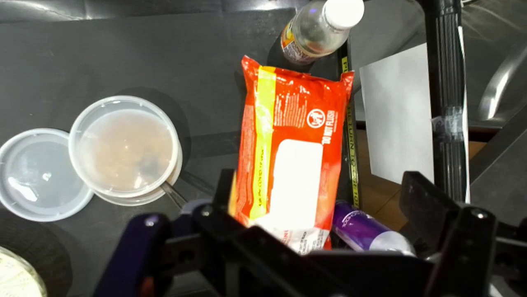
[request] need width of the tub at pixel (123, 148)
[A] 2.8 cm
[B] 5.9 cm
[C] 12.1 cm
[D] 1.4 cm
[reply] [C] 12.1 cm
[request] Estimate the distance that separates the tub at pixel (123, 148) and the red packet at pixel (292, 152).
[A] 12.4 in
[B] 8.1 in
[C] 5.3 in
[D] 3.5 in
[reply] [B] 8.1 in
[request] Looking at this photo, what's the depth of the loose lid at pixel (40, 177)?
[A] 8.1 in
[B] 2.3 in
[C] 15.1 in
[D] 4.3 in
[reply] [C] 15.1 in
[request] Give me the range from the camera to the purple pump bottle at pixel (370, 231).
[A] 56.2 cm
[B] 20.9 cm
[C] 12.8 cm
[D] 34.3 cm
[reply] [D] 34.3 cm
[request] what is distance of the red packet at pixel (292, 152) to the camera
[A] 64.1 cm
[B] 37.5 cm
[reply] [B] 37.5 cm
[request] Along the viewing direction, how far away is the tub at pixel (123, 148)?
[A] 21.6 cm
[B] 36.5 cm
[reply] [B] 36.5 cm
